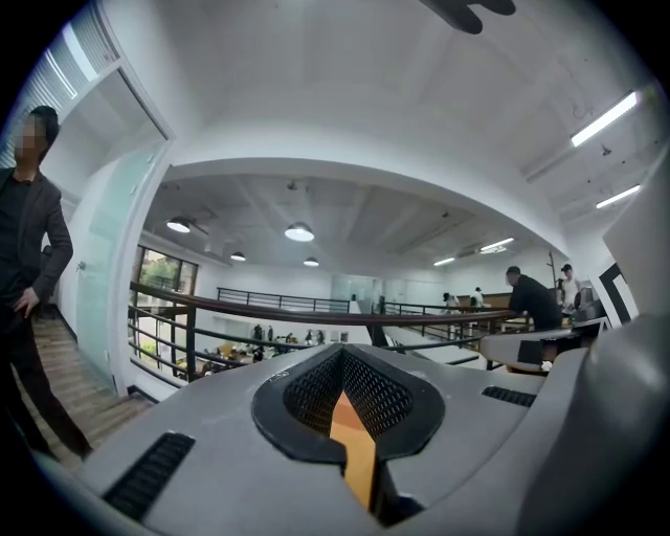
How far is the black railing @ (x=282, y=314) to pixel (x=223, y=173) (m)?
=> 1.38 m.
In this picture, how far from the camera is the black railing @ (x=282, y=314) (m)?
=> 0.91 m.
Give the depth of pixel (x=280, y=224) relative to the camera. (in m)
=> 4.71 m.
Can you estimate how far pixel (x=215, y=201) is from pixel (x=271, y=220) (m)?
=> 1.68 m.
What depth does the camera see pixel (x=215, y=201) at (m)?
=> 3.39 m.
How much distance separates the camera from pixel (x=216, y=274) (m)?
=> 5.37 m.
